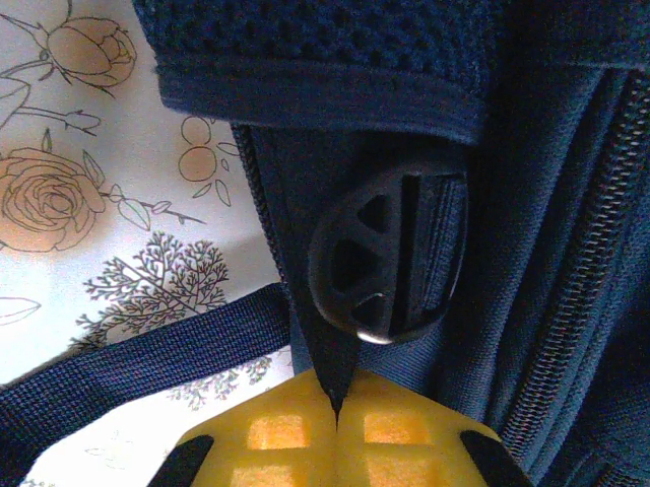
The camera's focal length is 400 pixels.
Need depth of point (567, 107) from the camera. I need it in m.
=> 0.065
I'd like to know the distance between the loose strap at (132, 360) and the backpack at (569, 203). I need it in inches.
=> 4.9
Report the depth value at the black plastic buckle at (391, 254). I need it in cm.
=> 6.8
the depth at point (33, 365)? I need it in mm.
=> 109
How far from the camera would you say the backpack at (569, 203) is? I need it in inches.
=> 2.8
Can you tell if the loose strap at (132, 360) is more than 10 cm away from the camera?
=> Yes.
